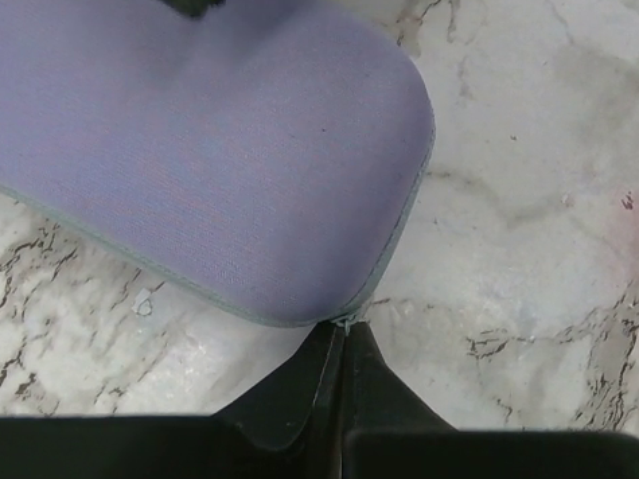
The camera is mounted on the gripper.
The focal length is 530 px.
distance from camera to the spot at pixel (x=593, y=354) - 6 inches
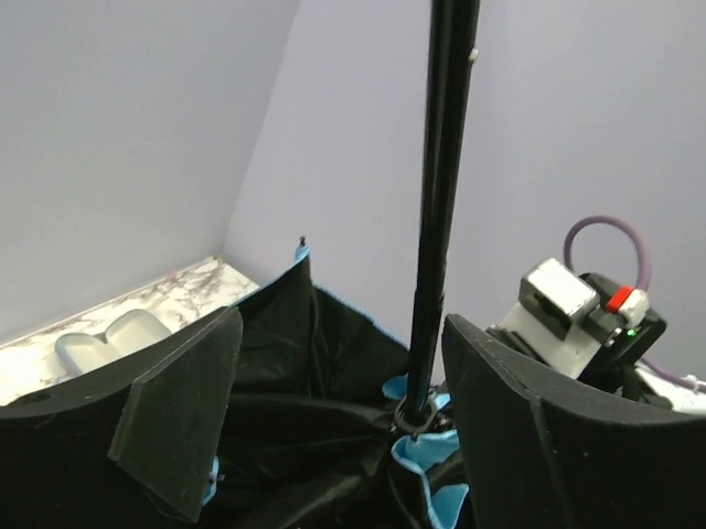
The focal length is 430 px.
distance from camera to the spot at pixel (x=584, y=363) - 11 inches
